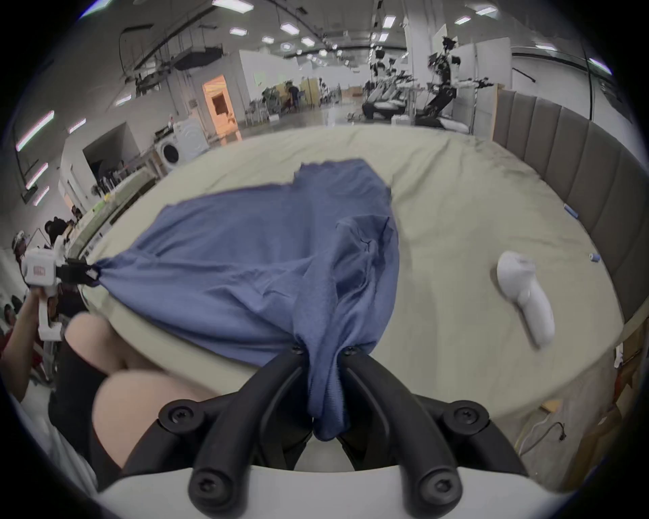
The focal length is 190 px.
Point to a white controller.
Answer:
(523, 298)

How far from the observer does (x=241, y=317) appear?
160 millimetres

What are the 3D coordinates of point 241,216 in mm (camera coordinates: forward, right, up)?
(323, -149, 79)

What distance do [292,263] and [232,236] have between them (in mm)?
156

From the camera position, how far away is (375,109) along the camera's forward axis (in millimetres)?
2913

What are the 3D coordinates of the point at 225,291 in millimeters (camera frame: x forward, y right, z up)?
(177, -100, -32)

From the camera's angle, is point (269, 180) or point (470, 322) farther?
point (269, 180)

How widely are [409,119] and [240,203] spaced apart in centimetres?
352.1

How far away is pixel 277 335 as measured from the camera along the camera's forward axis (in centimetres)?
15.0

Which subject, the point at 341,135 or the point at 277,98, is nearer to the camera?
the point at 341,135

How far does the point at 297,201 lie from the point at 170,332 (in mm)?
280

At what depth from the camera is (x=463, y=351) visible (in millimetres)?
145

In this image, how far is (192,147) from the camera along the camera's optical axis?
2.101 metres

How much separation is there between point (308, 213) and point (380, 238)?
106mm

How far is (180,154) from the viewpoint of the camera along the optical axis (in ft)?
6.500

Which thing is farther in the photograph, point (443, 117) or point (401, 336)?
point (443, 117)

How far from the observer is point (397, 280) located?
0.679ft

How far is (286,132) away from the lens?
34.81 inches
